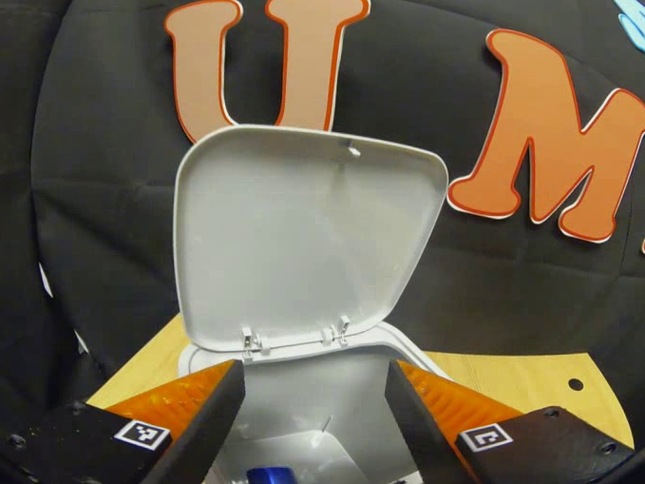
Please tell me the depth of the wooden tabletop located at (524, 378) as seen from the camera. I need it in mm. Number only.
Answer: 485
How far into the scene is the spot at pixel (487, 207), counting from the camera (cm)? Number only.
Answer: 40.6
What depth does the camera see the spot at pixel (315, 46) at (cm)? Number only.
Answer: 31.2
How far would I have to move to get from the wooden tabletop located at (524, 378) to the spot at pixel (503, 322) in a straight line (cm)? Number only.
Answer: 16.9
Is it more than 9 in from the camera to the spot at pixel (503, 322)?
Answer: yes
